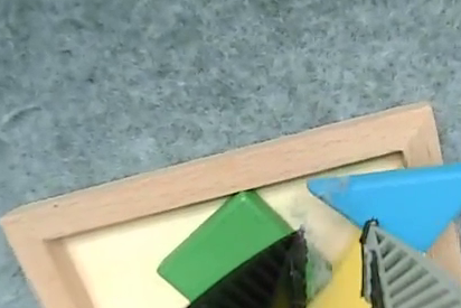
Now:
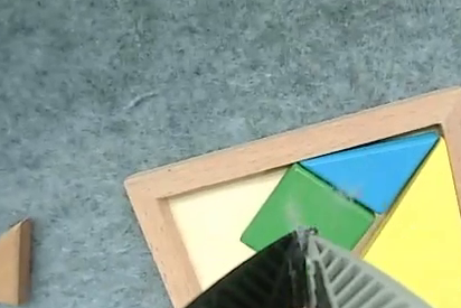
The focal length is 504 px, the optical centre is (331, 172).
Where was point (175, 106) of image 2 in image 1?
[64, 123]
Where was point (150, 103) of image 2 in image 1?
[32, 118]
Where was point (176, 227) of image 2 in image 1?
[72, 273]
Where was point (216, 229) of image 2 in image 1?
[123, 274]
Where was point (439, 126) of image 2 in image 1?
[401, 153]
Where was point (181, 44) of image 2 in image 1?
[66, 42]
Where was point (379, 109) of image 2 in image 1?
[327, 129]
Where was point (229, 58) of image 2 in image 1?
[130, 62]
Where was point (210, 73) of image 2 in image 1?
[107, 80]
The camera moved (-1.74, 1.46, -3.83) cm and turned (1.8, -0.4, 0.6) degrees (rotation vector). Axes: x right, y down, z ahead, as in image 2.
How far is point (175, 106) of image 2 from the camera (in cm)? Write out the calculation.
In image 1: (64, 123)
Lens distortion: small
Corrected for the turn = (64, 123) rotated by (-1.8, 0.4, -0.6) degrees = (69, 142)
Parallax in x = 69 - 175 = -106 px
Pixels from centre = 69 - 331 = -262 px
Depth = (focal length × move right - pixels from centre × move ahead) / parallax = (504 × (-1.74) - (-262) × (-3.83)) / (-106) = (-876.96 - 1003.46) / (-106) = -1880.42 / (-106) = 17.7 cm
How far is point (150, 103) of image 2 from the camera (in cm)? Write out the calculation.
In image 1: (32, 118)
Lens distortion: small
Corrected for the turn = (32, 118) rotated by (-1.8, 0.4, -0.6) degrees = (37, 137)
Parallax in x = 37 - 150 = -113 px
Pixels from centre = 37 - 331 = -294 px
Depth = (focal length × move right - pixels from centre × move ahead) / parallax = (504 × (-1.74) - (-294) × (-3.83)) / (-113) = (-876.96 - 1126.02) / (-113) = -2002.98 / (-113) = 17.7 cm
